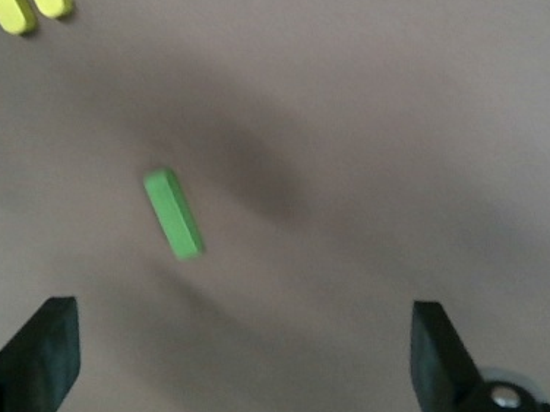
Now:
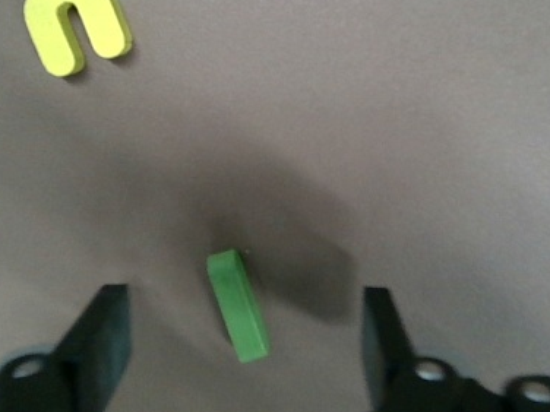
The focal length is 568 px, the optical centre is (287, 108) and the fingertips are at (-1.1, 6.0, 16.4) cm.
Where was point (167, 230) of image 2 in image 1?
[110, 154]
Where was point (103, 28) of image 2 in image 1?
out of view
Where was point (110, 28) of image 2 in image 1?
out of view
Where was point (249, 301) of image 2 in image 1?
[182, 211]
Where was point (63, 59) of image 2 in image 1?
[15, 18]
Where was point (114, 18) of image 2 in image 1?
out of view
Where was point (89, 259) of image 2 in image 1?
[38, 176]
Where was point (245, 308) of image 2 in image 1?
[179, 216]
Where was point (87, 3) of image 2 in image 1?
out of view
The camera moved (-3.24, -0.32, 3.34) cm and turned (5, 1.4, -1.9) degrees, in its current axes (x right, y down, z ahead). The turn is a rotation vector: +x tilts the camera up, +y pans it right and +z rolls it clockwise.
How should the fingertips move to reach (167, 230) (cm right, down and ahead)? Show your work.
Same point in image 1: (110, 154)
Lens distortion: small
Without the rotation = (110, 154) rotated by (-5, -1.4, 1.9) degrees = (90, 199)
Disparity in x = 90 - 167 = -77 px
Pixels from centre = 90 - 287 = -197 px
Depth = (focal length · move right - pixels from centre · move ahead) / disparity = (568 · (-3.24) - (-197) · 3.34) / (-77) = (-1840.32 - (-657.98)) / (-77) = -1182.34 / (-77) = 15.4 cm
Right of the camera = (x - centre x) · depth / focal length = (167 - 287) · 15.4 / 568 = -3.3 cm
Down from the camera = (y - centre y) · depth / focal length = (230 - 108) · 15.4 / 568 = 3.3 cm
From the fingertips = (right, down, depth) - fingertips = (-3.3, 3.3, 15.4) - (-1.1, 6.0, 16.4) = (-2.2, -2.7, -1.0) cm
Between the fingers? no
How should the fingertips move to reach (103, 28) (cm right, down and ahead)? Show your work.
Same point in image 1: out of view, so can't triangulate
Depth by eye ≈ 14.5 cm
Right of the camera = (x - centre x) · depth / focal length = (103 - 287) · 14.5 / 568 = -4.7 cm
Down from the camera = (y - centre y) · depth / focal length = (28 - 108) · 14.5 / 568 = -2.0 cm
From the fingertips = (right, down, depth) - fingertips = (-4.7, -2.0, 14.5) - (-1.1, 6.0, 16.4) = (-3.6, -8.0, -1.9) cm
Between the fingers? no
